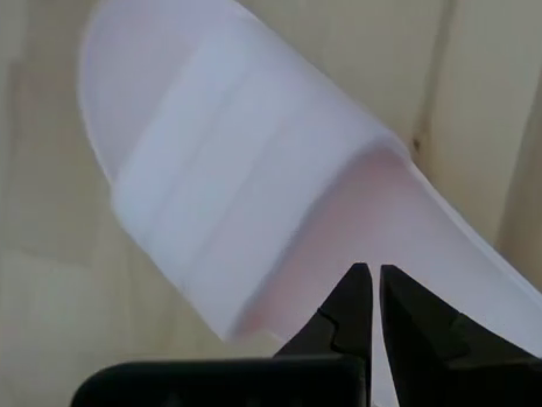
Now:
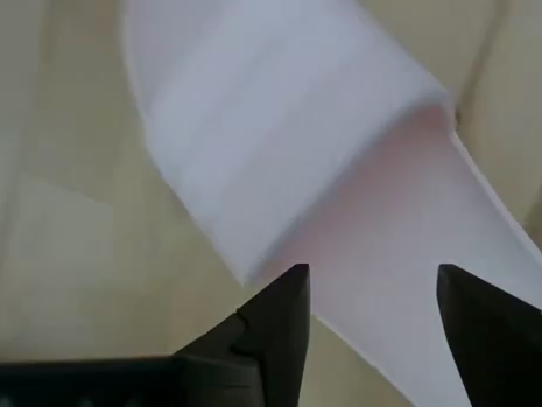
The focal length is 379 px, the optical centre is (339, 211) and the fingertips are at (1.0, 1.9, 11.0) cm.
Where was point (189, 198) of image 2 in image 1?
[162, 262]
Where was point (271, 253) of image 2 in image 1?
[250, 305]
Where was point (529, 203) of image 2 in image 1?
[497, 219]
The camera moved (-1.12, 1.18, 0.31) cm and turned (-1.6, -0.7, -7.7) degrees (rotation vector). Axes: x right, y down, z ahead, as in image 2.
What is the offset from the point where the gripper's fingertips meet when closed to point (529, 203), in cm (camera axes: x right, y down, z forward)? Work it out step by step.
Same point in image 1: (497, 219)
Lens distortion: small
Corrected for the turn = (497, 219) rotated by (1.6, 0.7, 7.7) degrees = (500, 230)
Shift in x = 500 − 529 = -29 px
Pixels from centre = 500 − 339 = 161 px
Depth = (focal length × move right − pixels from centre × move ahead) ÷ shift = (379 × (-1.12) − 161 × 0.31) ÷ (-29) = (-424.48 − 49.91) ÷ (-29) = -474.39 ÷ (-29) = 16.4 cm
Right of the camera = (x − centre x) × depth ÷ focal length = (529 − 339) × 16.4 ÷ 379 = 8.2 cm
Down from the camera = (y − centre y) × depth ÷ focal length = (203 − 211) × 16.4 ÷ 379 = -0.3 cm
From the fingertips = (right, down, depth) − fingertips = (8.2, -0.3, 16.4) − (1.0, 1.9, 11.0) = (7.2, -2.2, 5.4) cm
Between the fingers? no
